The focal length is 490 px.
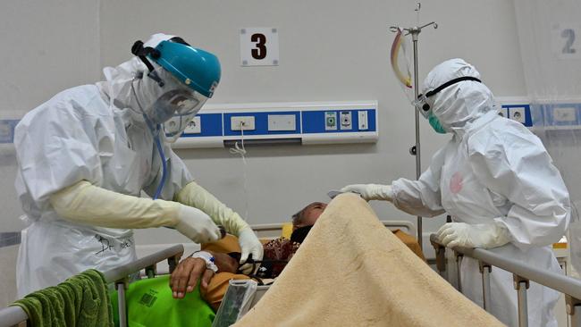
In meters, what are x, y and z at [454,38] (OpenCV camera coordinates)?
(0.88, -0.67, 2.62)

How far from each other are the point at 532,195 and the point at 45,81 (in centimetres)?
194

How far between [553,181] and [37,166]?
61.6 inches

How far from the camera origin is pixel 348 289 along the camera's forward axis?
982mm

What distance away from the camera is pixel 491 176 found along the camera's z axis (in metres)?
1.63

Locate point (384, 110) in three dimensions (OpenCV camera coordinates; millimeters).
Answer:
(500, -282, 2596)

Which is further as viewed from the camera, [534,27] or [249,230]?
[534,27]

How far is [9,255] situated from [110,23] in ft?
4.14

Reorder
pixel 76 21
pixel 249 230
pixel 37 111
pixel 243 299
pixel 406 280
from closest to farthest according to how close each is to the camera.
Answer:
pixel 406 280 → pixel 243 299 → pixel 37 111 → pixel 249 230 → pixel 76 21

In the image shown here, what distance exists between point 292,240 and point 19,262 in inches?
38.0

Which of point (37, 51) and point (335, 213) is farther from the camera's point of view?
point (37, 51)

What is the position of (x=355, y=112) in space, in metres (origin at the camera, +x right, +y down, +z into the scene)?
(0.34, -0.27, 2.54)

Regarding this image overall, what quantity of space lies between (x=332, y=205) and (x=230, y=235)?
41.8 inches

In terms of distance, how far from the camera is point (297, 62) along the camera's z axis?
102 inches

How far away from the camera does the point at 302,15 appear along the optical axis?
2.59 metres

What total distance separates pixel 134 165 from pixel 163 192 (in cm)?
35

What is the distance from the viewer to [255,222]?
2568mm

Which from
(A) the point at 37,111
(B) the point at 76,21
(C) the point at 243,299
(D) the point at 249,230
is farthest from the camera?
(B) the point at 76,21

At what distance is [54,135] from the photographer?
1379 millimetres

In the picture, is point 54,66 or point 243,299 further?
point 54,66

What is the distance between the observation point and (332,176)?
102 inches

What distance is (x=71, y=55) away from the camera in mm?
2227

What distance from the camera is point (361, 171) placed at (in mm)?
2590
